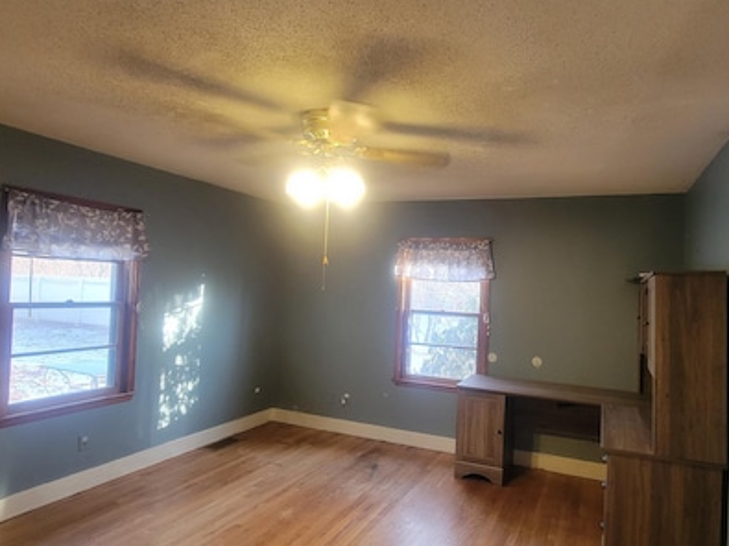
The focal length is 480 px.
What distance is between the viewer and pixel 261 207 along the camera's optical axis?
5109 millimetres

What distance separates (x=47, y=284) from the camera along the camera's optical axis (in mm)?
3467

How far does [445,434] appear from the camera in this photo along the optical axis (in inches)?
176

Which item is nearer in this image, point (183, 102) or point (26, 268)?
point (183, 102)

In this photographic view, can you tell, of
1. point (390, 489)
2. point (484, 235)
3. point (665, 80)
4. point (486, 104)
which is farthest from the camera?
point (484, 235)

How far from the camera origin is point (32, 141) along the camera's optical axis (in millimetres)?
3264

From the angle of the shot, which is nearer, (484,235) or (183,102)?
(183,102)

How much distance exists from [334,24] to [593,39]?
845mm

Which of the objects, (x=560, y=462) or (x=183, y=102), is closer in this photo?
(x=183, y=102)

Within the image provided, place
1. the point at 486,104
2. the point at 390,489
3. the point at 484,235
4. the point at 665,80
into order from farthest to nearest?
the point at 484,235 → the point at 390,489 → the point at 486,104 → the point at 665,80

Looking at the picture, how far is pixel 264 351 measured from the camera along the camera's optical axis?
527cm

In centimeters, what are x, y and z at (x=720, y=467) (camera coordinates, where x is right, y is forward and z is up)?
(173, 211, -95)

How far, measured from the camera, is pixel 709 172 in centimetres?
278

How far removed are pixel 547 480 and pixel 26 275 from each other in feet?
13.4

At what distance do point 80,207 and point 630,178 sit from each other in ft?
12.7

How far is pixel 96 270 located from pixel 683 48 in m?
3.86

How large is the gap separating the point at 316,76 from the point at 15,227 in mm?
2303

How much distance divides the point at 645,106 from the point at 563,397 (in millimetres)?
2240

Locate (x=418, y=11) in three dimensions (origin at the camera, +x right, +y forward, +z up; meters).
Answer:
(0.17, 1.45, 0.79)

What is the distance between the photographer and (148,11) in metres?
1.61

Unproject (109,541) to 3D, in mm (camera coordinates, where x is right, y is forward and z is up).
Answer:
(-1465, 2935, -1577)

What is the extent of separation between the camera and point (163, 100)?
241 centimetres

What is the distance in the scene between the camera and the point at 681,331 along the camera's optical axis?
2.17 meters
